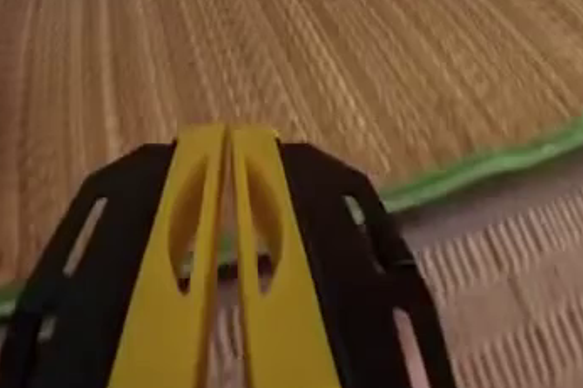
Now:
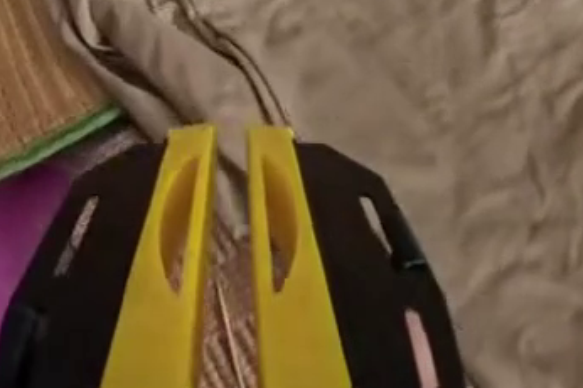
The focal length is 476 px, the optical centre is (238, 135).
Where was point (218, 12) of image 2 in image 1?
hidden
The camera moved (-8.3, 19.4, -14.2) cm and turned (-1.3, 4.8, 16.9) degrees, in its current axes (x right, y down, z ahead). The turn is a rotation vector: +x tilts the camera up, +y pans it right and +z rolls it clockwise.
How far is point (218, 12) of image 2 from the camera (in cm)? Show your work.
In image 1: hidden, so can't triangulate
Depth ~ 39.7 cm
